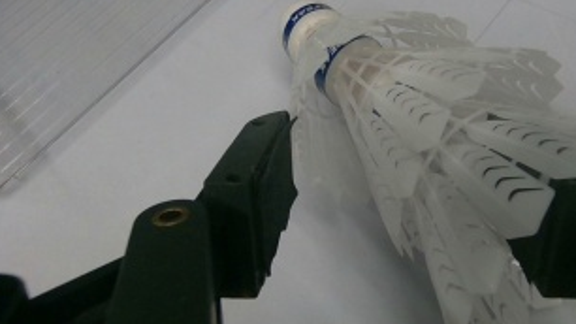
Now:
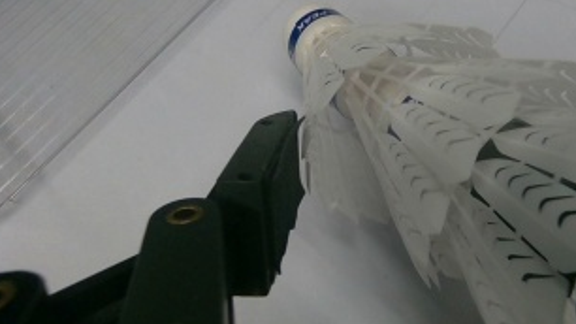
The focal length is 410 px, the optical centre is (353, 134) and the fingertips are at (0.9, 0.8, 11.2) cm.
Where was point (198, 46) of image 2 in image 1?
[199, 37]
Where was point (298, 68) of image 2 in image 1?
[291, 58]
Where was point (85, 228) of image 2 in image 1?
[86, 206]
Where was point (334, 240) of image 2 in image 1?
[318, 218]
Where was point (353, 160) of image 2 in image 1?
[338, 141]
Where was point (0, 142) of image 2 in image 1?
[7, 123]
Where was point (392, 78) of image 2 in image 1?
[376, 64]
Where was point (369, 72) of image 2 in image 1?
[356, 60]
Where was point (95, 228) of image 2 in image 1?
[95, 206]
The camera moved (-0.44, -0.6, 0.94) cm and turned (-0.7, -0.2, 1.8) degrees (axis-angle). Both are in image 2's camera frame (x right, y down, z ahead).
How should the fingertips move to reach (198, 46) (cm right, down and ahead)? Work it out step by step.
In image 1: (199, 37)
Lens distortion: small
Corrected for the turn = (199, 37) rotated by (0.7, 0.2, -1.8) degrees = (197, 37)
Disparity in y = 37 − 46 = -9 px, too small to triangulate
Depth ≈ 18.3 cm
Right of the camera = (x − centre x) × depth ÷ focal length = (198 − 353) × 18.3 ÷ 410 = -6.9 cm
Down from the camera = (y − centre y) × depth ÷ focal length = (46 − 134) × 18.3 ÷ 410 = -3.9 cm
Offset = (right, down, depth) − fingertips = (-6.9, -3.9, 18.3) − (0.9, 0.8, 11.2) = (-7.8, -4.7, 7.1) cm
Between the fingers? no
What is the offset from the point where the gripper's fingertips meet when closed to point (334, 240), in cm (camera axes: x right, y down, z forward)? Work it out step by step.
In image 1: (318, 218)
Lens distortion: small
Corrected for the turn = (318, 218) rotated by (0.7, 0.2, -1.8) degrees = (322, 214)
Disparity in y = 214 − 240 = -26 px
Pixels from centre = 214 − 134 = 80 px
Depth = (focal length × move down − pixels from centre × move ahead) ÷ disparity = (410 × (-0.6) − 80 × 0.94) ÷ (-26) = (-246 − 75.2) ÷ (-26) = -321.2 ÷ (-26) = 12.4 cm
Right of the camera = (x − centre x) × depth ÷ focal length = (334 − 353) × 12.4 ÷ 410 = -0.6 cm
Down from the camera = (y − centre y) × depth ÷ focal length = (240 − 134) × 12.4 ÷ 410 = 3.2 cm
Offset = (right, down, depth) − fingertips = (-0.6, 3.2, 12.4) − (0.9, 0.8, 11.2) = (-1.5, 2.4, 1.2) cm
Between the fingers? no
